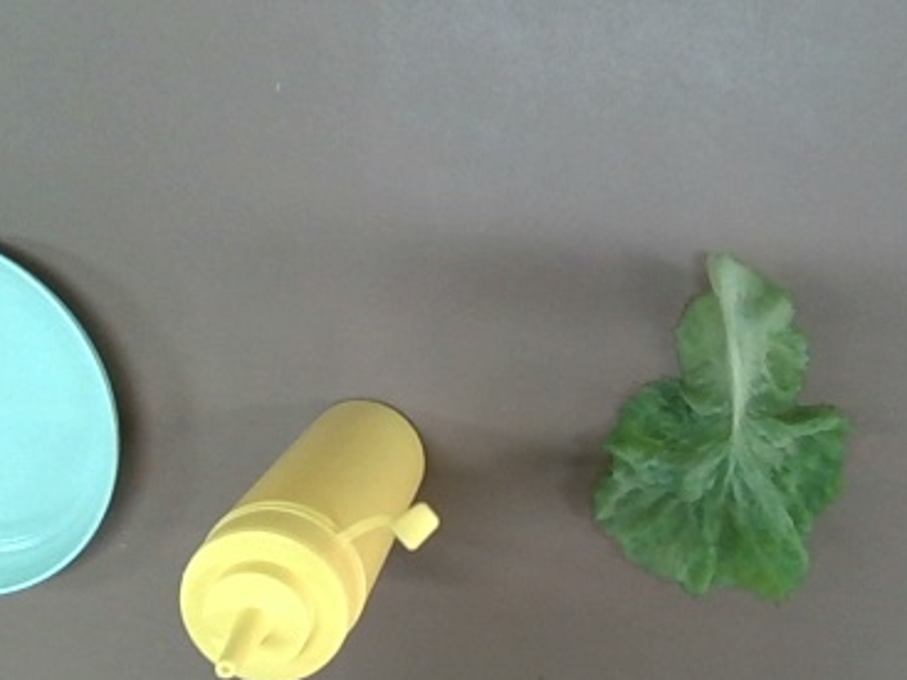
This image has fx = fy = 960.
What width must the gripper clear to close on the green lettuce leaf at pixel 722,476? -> approx. 4.2 in
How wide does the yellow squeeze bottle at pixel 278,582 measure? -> approx. 2.4 in
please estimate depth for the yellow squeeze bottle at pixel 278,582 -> approx. 12.9 in
